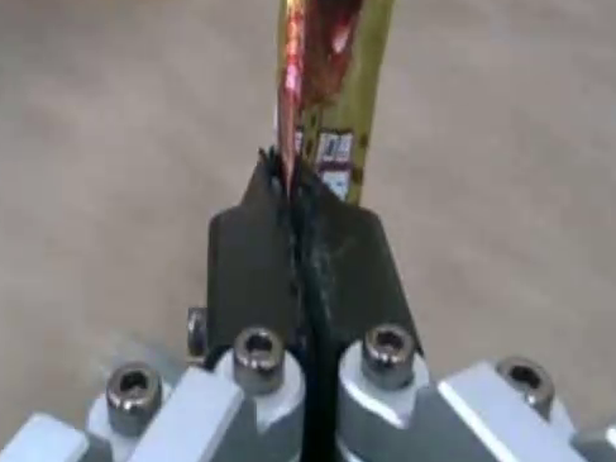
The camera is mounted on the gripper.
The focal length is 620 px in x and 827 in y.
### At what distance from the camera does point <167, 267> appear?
About 546 millimeters.

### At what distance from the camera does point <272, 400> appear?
About 94 millimeters.

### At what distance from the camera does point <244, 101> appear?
About 678 millimeters.

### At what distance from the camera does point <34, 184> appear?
About 609 millimeters.

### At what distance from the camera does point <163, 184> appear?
About 607 millimeters.

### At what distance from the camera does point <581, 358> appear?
About 494 millimeters.

